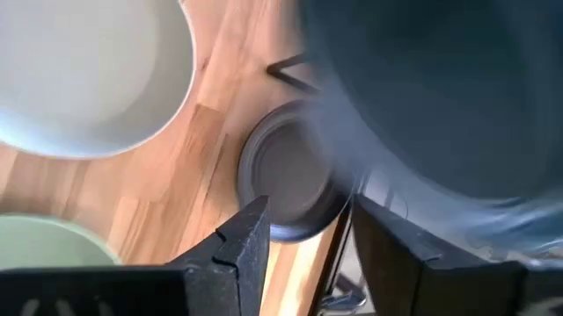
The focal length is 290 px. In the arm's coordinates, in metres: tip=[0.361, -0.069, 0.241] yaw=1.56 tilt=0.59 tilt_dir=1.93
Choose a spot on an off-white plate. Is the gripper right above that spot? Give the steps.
Off-white plate: at (98, 53)
Where the gripper would land: (177, 145)
Gap right in the image ≈ -0.067 m
Gap up in the image ≈ 0.091 m
Image right, in the arm's axes = (cos(yaw), sin(yaw)) = (cos(1.56), sin(1.56)) = (0.011, 1.000)
Image up, in the arm's axes = (-sin(yaw), cos(yaw)) = (-1.000, 0.011)
Move = gap right * image right + gap up * image up = -0.067 * (0.011, 1.000) + 0.091 * (-1.000, 0.011) = (-0.092, -0.066) m
Goal = tip + move = (0.361, -0.069) + (-0.092, -0.066) = (0.269, -0.135) m
Distance to move = sqrt((-0.092)^2 + (-0.066)^2) = 0.113 m
Lined up (within 0.02 m)? 0.113 >= 0.02, so no
